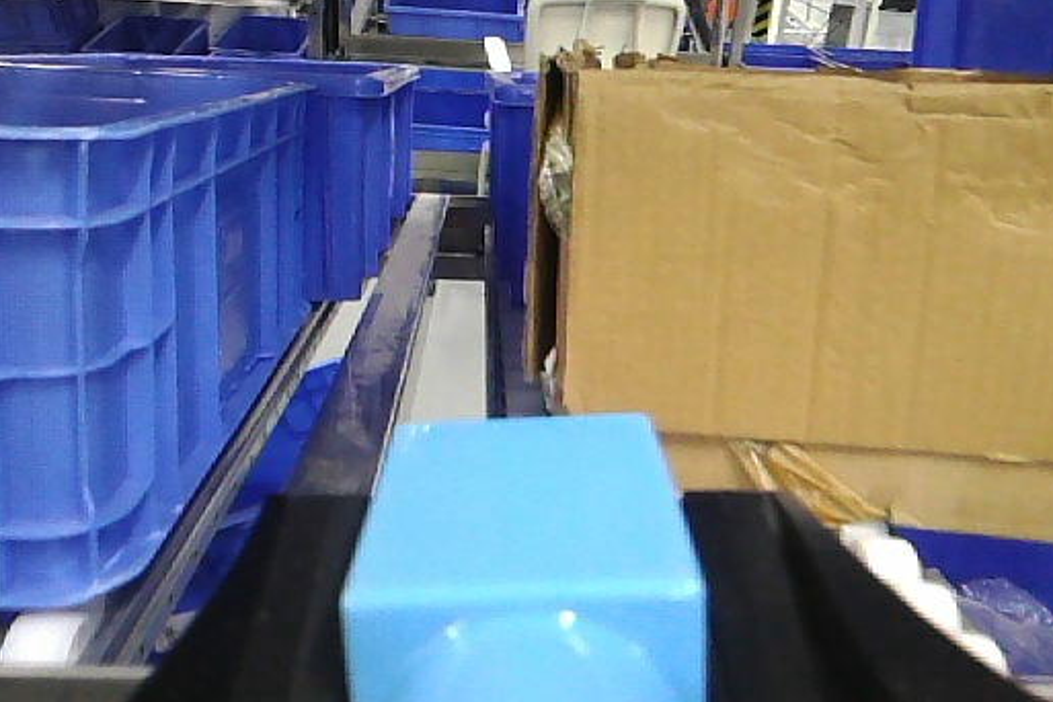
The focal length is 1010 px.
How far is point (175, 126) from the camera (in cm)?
37.8
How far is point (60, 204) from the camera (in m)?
0.316
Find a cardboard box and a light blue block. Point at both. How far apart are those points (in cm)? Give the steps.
Cardboard box: pixel (852, 245), depth ≈ 42.4 cm
Light blue block: pixel (520, 512), depth ≈ 9.3 cm
Difference across the image ≈ 14.3 cm
Depth difference = 42.4 − 9.3 = 33.1 cm
Distance = √(difference across the image² + depth difference²) = √(14.3² + 33.1²) = 36.1 cm
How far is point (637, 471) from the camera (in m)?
0.100
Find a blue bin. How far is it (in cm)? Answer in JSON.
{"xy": [72, 286], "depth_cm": 32.5}
